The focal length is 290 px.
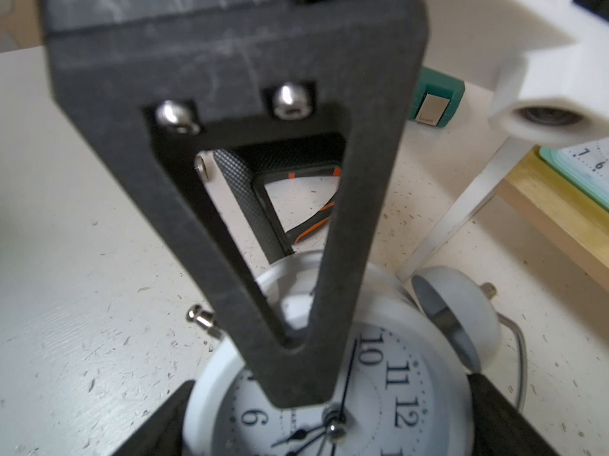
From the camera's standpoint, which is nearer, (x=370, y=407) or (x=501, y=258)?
(x=370, y=407)

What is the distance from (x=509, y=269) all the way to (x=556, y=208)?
0.642 feet

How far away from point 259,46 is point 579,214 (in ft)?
0.631

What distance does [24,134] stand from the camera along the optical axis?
13.46 inches

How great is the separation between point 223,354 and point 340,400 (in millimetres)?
37

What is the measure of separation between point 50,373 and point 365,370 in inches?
10.51

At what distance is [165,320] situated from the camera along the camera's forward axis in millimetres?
260

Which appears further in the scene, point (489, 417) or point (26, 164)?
point (26, 164)

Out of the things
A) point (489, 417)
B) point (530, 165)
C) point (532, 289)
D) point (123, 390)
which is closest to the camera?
point (489, 417)

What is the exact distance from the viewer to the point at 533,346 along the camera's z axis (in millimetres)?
274

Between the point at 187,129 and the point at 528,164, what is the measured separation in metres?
0.193

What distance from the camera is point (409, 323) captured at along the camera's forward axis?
73 millimetres

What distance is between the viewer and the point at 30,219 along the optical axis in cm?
29.5

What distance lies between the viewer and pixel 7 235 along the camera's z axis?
0.285m

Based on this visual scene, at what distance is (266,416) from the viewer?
0.085 m

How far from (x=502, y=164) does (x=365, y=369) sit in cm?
14.1

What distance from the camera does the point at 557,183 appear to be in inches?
6.27

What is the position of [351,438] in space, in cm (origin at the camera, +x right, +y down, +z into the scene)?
(1.5, 6.0, 8.6)

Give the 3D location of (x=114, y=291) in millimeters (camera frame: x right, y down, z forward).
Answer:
(-164, 52, 269)

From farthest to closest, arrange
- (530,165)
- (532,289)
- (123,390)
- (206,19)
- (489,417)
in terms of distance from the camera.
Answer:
(532,289)
(123,390)
(530,165)
(489,417)
(206,19)

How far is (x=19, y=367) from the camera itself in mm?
237

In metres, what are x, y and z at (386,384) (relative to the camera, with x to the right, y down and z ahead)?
(0.024, 0.043, 0.083)
